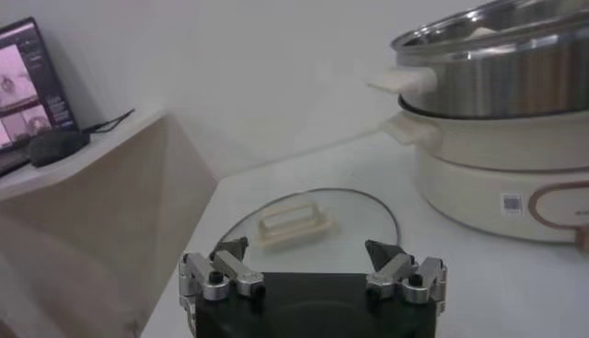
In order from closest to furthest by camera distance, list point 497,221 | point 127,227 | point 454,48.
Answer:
point 454,48 → point 497,221 → point 127,227

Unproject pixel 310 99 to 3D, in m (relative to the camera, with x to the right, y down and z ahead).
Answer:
(0.033, -0.161, 0.690)

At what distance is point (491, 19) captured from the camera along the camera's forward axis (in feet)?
1.40

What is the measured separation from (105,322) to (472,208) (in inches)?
46.27

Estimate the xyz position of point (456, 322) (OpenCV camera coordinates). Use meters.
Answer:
(0.148, 0.141, 0.277)

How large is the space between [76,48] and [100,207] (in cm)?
40.7

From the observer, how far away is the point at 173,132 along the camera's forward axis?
0.73 meters

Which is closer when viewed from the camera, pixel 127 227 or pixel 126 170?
pixel 126 170

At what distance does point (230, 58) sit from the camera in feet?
2.17

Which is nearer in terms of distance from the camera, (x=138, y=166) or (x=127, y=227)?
(x=138, y=166)

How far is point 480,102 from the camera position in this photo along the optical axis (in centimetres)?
27.1

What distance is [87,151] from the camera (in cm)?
48.8

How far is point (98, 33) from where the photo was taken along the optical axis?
0.65 m

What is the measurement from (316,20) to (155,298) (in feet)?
3.06

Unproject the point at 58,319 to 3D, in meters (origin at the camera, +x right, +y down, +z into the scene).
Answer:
(-0.798, 0.501, 1.007)

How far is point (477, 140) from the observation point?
11.61 inches

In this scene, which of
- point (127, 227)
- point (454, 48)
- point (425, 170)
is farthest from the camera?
point (127, 227)

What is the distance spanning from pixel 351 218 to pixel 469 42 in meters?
0.28

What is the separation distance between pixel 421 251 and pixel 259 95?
0.48 meters

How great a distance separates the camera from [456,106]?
0.29m

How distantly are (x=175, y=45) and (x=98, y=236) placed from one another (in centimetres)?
59.0

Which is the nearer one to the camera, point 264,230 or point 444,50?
point 444,50

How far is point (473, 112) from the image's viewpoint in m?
0.28
